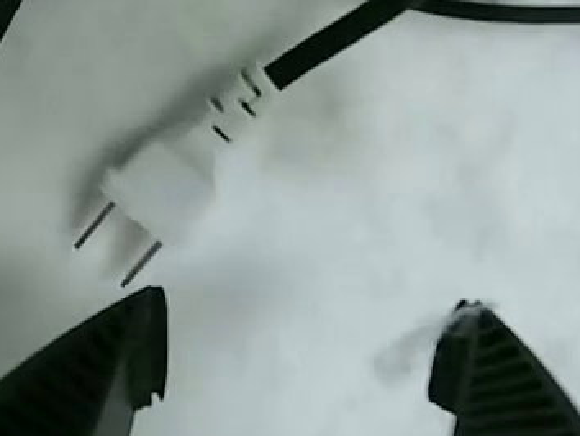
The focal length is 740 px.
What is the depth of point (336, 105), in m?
0.15
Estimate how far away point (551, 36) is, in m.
0.14
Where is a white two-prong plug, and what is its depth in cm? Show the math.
Position in the image: (164, 187)
Opposite edges: (153, 137), (207, 207)
Size in pixels = sqrt((207 - 153)**2 + (207 - 137)**2) = 88 px
Actual size ~ 1.8 cm
Depth = focal length * actual size / size in pixels = 740 * 1.8 / 88 = 15.1 cm
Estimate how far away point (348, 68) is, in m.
0.15
